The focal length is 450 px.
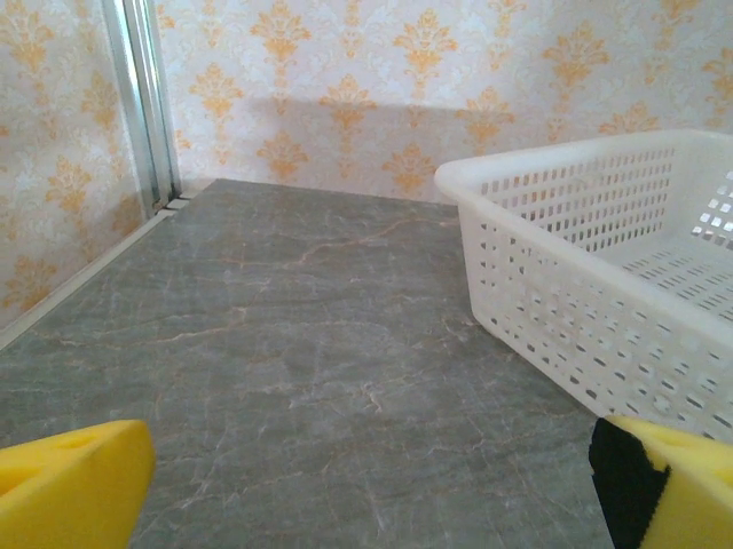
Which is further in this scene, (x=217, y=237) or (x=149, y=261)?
(x=217, y=237)

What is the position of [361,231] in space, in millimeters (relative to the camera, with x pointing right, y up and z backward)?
(0, 42, -428)

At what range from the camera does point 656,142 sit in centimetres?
37.7

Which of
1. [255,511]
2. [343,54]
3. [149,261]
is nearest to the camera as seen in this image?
[255,511]

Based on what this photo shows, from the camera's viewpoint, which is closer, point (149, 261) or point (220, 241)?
point (149, 261)

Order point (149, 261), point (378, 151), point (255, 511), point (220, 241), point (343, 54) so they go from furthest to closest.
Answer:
point (378, 151) > point (343, 54) > point (220, 241) > point (149, 261) > point (255, 511)

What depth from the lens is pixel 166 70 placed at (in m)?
0.478

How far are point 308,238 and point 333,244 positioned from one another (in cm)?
2.5

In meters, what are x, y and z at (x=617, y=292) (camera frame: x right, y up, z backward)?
(0.104, -0.007, -0.181)

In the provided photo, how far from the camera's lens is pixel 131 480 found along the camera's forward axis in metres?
0.088

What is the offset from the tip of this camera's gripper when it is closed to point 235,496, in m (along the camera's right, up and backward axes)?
(-0.057, -0.064, -0.105)

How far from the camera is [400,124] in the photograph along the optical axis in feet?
1.548

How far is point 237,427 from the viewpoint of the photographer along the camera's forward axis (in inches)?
8.96

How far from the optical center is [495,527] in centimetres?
19.5

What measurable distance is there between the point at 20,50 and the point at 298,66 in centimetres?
23.2

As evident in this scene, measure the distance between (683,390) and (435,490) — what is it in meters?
0.111

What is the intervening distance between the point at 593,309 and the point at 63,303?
1.103ft

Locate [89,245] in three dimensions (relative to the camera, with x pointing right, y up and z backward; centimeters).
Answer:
(-27.0, 3.0, -44.5)

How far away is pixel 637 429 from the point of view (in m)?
0.081

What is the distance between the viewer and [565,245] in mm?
201

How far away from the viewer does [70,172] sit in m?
0.409

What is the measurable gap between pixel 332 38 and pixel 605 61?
25.9cm

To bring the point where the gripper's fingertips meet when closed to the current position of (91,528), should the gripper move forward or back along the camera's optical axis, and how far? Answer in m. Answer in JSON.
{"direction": "back", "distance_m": 0.017}

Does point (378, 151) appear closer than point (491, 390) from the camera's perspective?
No

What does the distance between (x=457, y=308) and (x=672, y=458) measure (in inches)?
10.06

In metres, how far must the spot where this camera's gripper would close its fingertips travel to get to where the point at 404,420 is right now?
0.150

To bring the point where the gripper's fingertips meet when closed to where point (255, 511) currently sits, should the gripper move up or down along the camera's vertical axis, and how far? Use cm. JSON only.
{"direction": "down", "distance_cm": 6.8}
